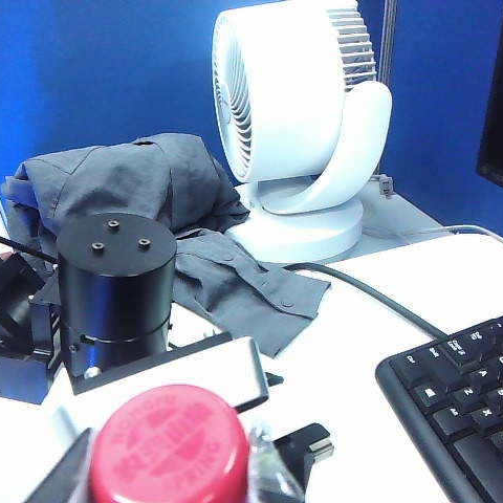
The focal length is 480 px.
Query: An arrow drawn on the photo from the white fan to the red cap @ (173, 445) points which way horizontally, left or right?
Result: Left.
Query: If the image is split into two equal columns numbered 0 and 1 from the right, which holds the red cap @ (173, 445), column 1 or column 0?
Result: Column 1.
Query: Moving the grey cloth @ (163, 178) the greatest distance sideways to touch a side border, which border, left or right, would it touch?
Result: Right.
